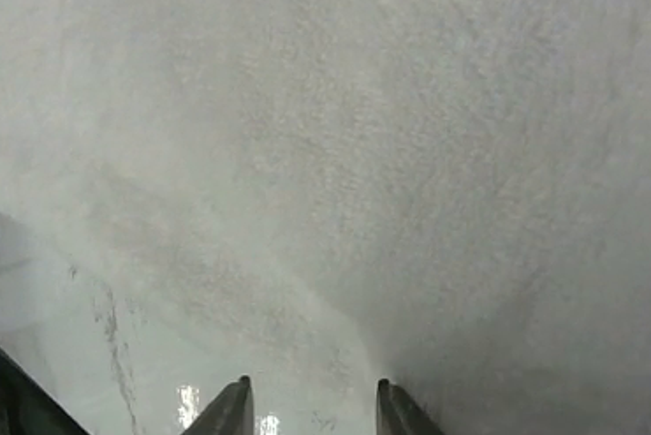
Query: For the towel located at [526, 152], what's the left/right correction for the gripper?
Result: 4.4 centimetres right, roughly.
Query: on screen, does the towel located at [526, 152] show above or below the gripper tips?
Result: The towel located at [526, 152] appears above the gripper tips in the image.
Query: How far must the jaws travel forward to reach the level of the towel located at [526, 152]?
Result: Approximately 3.3 centimetres.
